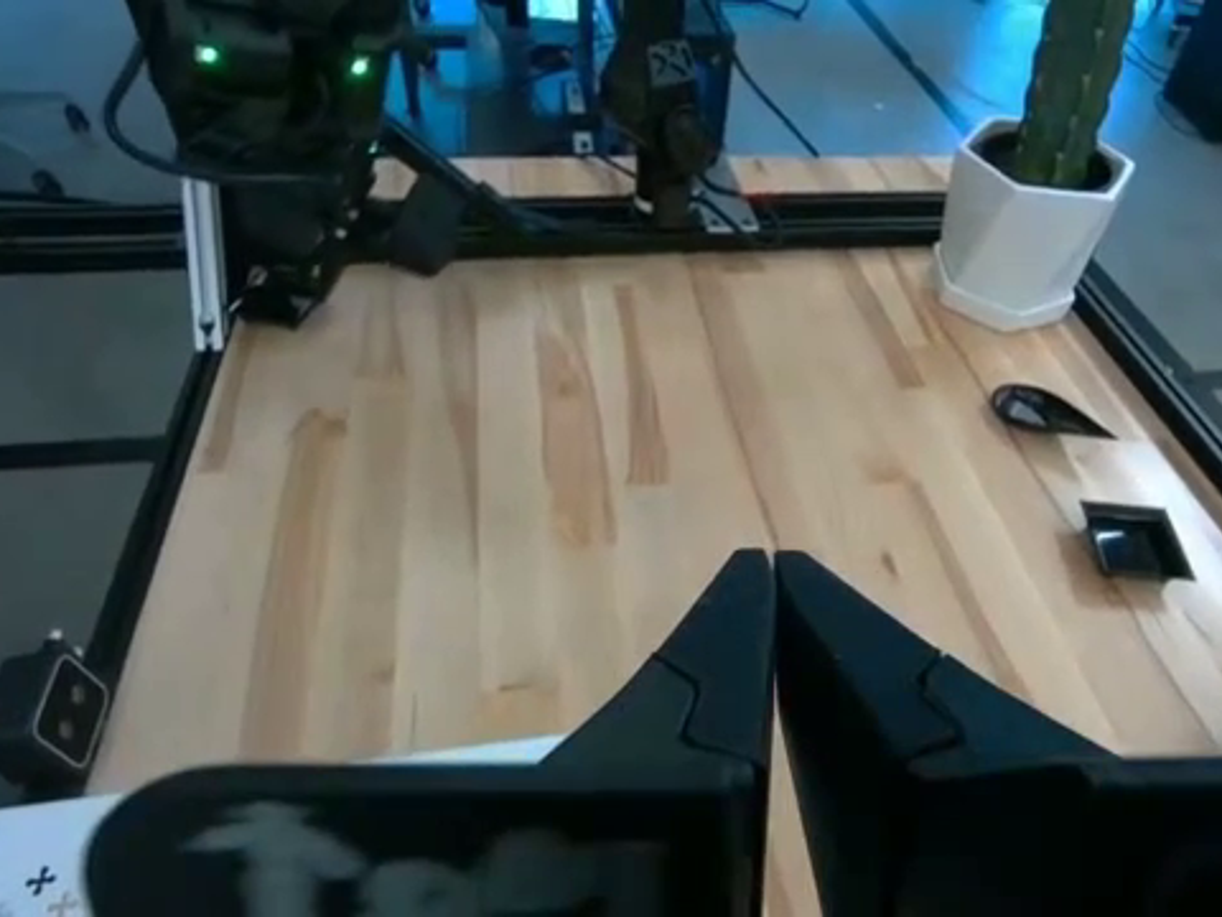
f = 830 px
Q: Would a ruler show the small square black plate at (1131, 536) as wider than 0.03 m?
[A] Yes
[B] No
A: [A]
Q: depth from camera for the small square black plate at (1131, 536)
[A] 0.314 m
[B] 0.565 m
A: [B]
